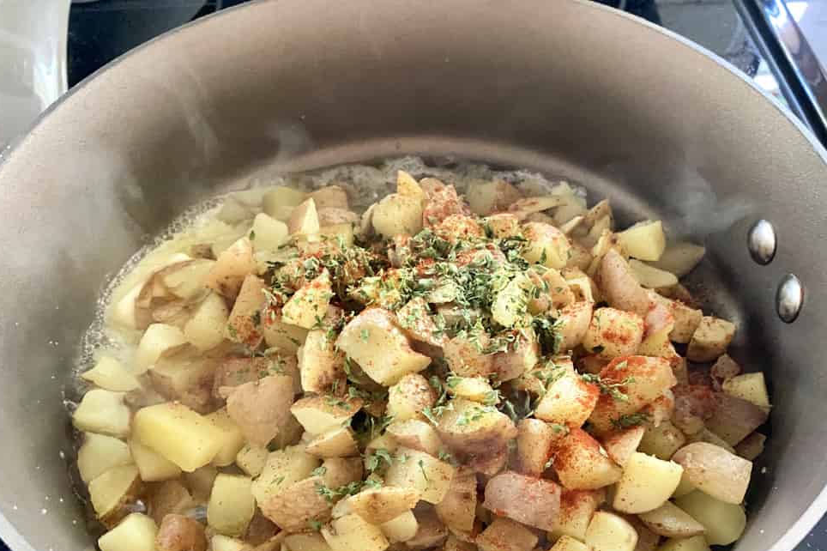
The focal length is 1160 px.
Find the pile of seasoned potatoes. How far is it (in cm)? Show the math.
Pixel: (418, 429)
Edges: (83, 434), (763, 419)
Apparent size = √((763 − 83)² + (434 − 419)²) = 680 px
Physical size ≈ 22.6 cm
Depth = focal length × physical size / apparent size = 1160 × 22.6 / 680 = 38.6 cm
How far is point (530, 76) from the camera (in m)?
0.478
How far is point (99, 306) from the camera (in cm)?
45.3
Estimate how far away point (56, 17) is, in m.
0.464
